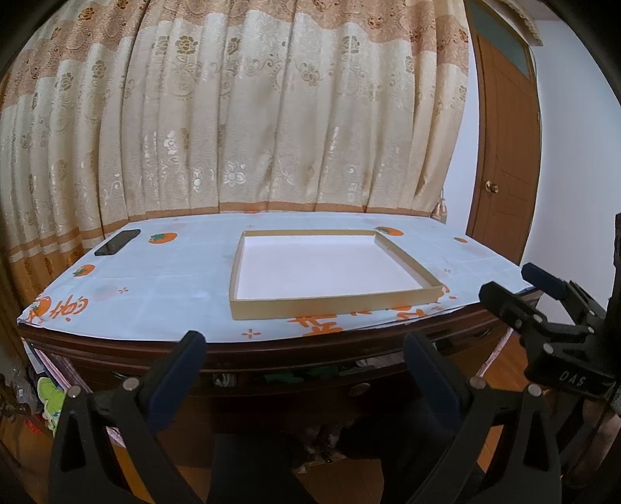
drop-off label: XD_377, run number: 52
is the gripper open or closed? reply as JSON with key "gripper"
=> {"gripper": "open"}
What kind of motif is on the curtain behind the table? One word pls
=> Floral
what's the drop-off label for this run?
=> The drop-off label is XD_377.
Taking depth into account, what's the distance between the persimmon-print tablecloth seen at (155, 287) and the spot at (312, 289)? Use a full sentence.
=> Measured in 3D, the distance from the persimmon-print tablecloth seen at (155, 287) to the spot at (312, 289) is 25.2 cm.
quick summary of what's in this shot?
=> A shallow tray with a white inside sits on a cloth-covered wooden table in front of a curtain, with a phone-like black object to the left and a door to the right.
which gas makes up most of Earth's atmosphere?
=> Nitrogen makes up most of Earth's atmosphere.
